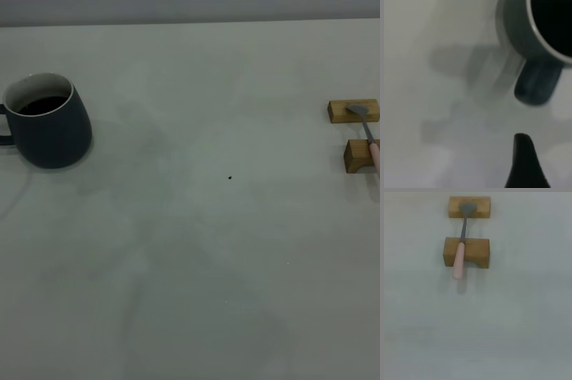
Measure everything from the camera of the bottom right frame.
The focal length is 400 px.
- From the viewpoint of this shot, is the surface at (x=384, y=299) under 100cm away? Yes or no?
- Yes.
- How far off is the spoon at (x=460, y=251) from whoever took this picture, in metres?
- Approximately 0.547m.
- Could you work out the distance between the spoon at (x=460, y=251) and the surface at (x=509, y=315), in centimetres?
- Approximately 10.8cm.
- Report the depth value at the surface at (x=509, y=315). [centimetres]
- Approximately 52.6cm.
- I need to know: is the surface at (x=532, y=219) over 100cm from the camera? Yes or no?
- No.
